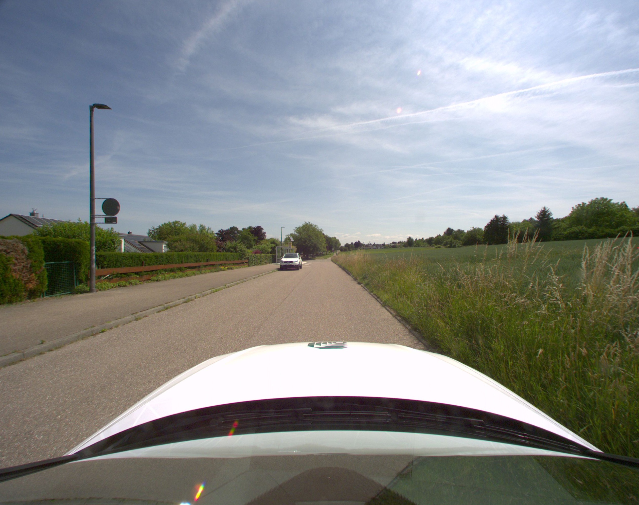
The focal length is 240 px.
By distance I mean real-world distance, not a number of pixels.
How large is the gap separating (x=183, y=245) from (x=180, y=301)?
10.9m

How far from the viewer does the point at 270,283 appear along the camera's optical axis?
39.9 feet

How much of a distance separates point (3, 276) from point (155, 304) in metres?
3.44

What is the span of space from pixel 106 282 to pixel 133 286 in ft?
2.96

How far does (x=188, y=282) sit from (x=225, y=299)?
4.35 m

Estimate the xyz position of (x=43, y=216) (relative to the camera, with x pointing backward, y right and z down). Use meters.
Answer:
(-27.09, -31.80, -3.82)

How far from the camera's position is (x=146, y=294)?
319 inches

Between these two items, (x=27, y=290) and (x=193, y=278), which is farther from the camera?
(x=193, y=278)

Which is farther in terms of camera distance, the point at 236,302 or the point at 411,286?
the point at 236,302

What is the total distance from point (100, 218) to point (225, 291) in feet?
15.5

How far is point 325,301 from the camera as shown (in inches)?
290

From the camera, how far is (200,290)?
29.6 feet

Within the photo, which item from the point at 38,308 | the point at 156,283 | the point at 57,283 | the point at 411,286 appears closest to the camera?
the point at 411,286

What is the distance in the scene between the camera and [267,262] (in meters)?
32.9

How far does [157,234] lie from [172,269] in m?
80.9

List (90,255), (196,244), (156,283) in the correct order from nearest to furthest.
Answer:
(90,255) → (156,283) → (196,244)

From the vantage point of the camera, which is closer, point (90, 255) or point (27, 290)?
point (27, 290)

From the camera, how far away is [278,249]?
41.8 metres

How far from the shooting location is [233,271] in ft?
59.7

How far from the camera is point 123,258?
31.8 feet

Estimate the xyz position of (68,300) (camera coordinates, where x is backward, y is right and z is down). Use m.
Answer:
(-6.78, -7.22, 1.39)

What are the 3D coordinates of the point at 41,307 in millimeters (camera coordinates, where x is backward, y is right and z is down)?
(-5924, -6991, 1385)

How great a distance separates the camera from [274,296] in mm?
8549
